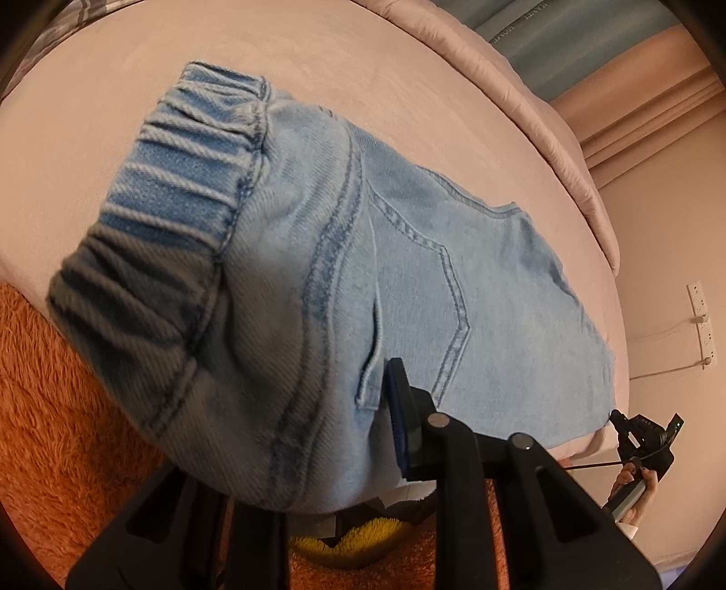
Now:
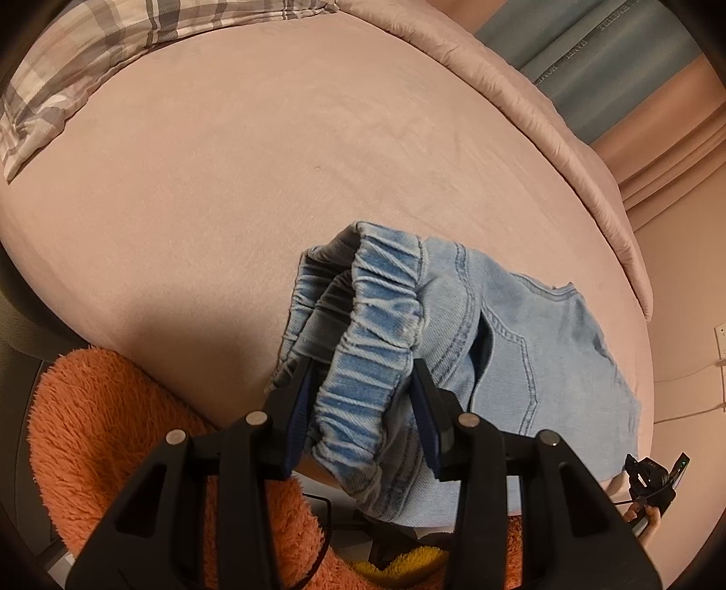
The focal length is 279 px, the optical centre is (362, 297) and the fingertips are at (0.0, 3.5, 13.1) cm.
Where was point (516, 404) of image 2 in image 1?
[435, 326]
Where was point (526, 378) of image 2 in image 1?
[450, 294]
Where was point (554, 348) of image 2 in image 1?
[495, 271]
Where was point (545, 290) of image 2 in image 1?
[474, 200]
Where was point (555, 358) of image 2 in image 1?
[497, 282]
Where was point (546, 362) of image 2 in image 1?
[482, 281]
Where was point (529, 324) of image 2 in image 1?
[453, 234]
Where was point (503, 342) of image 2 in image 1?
[411, 245]
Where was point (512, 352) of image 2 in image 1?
[425, 259]
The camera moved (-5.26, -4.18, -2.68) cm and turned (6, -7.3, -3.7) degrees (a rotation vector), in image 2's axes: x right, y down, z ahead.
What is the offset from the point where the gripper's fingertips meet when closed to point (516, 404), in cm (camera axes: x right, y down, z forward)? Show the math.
In image 1: (435, 326)
Lens distortion: too large to triangulate
Depth ≈ 16.8 cm
Right of the camera ≈ 11.0 cm
Down from the camera ≈ 7.7 cm
From the fingertips = (right, down, depth) - fingertips = (11.0, 7.7, 16.8) - (0.0, 3.5, 13.1) = (11.0, 4.2, 3.7) cm
Between the fingers? no
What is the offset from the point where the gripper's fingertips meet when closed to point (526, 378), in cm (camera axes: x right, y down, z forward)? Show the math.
In image 1: (450, 294)
Lens distortion: too large to triangulate
Depth ≈ 17.9 cm
Right of the camera ≈ 12.4 cm
Down from the camera ≈ 6.1 cm
From the fingertips = (right, down, depth) - fingertips = (12.4, 6.1, 17.9) - (0.0, 3.5, 13.1) = (12.4, 2.6, 4.8) cm
Between the fingers? no
